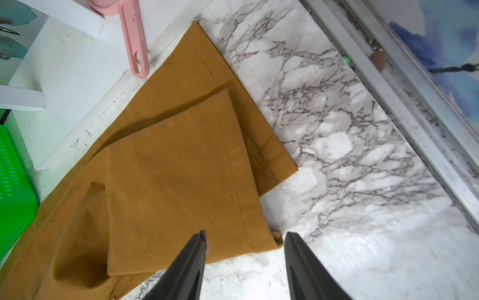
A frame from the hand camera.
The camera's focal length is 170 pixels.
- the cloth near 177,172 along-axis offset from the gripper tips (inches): 3.3
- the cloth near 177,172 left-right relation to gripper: left
